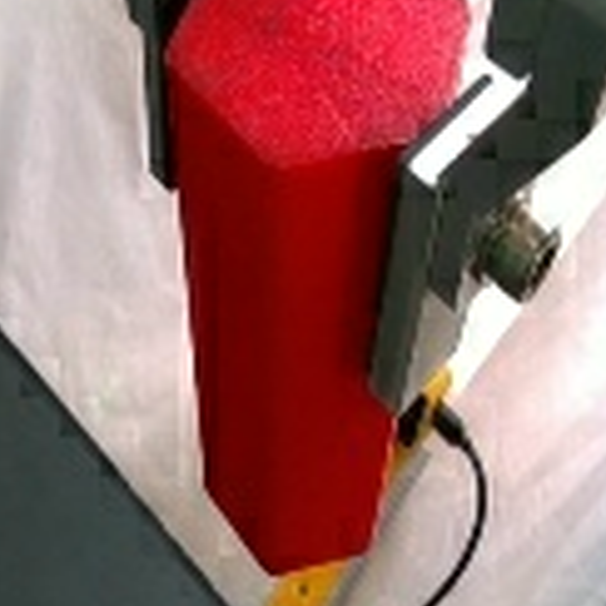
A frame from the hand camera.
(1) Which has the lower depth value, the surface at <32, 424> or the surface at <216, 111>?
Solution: The nearer one is the surface at <216, 111>.
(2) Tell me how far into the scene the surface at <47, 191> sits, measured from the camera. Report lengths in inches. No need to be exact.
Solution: The depth is 29 in.
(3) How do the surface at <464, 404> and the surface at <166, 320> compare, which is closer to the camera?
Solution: The nearer one is the surface at <464, 404>.
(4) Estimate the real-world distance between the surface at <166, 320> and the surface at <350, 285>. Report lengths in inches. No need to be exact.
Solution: Roughly 21 in in a straight line.
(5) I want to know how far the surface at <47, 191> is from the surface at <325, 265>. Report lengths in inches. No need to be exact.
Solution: Straight line: 26 in.
